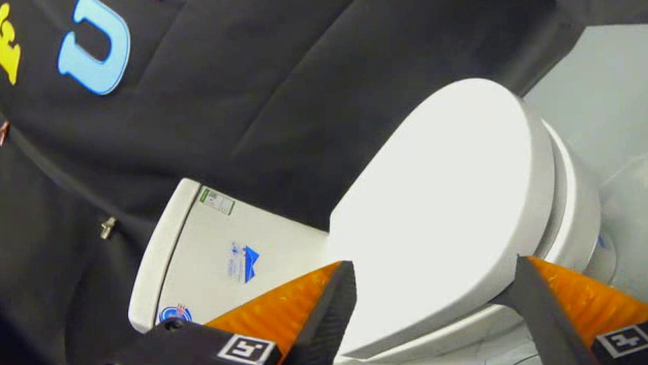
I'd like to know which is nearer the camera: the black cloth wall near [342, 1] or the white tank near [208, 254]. the white tank
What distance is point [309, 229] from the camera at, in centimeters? The depth is 65.1 centimeters.
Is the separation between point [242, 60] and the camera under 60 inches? Yes.
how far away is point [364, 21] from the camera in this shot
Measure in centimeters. Its depth is about 77.5 centimeters.
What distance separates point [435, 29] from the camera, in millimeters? That's 780 millimeters.
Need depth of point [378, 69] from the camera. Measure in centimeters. Somewhere near 86.6 centimeters.
